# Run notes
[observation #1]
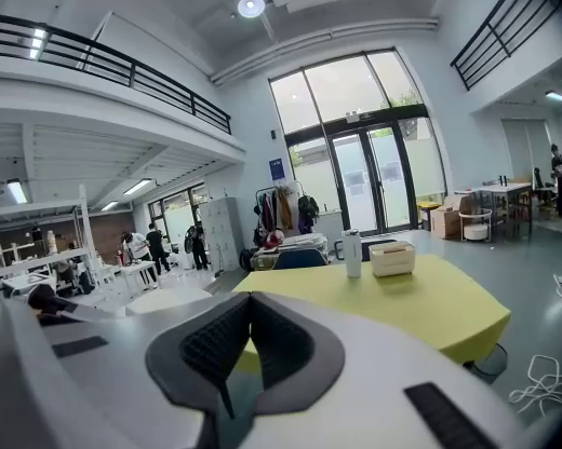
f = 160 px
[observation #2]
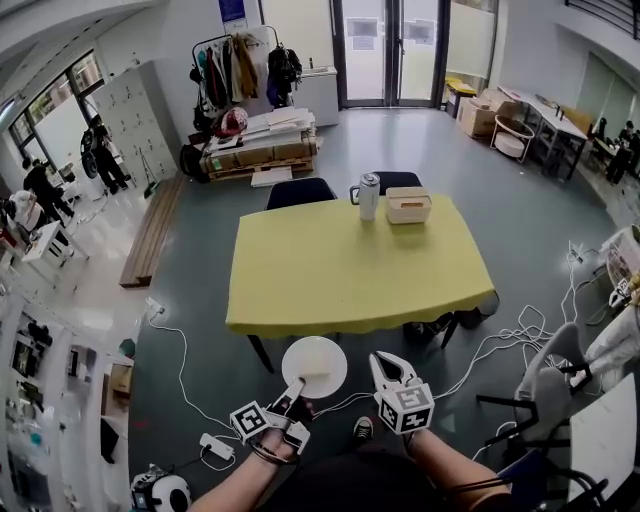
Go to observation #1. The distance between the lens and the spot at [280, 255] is 1.18 meters.
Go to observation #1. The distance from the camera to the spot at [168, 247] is 5.05 meters.
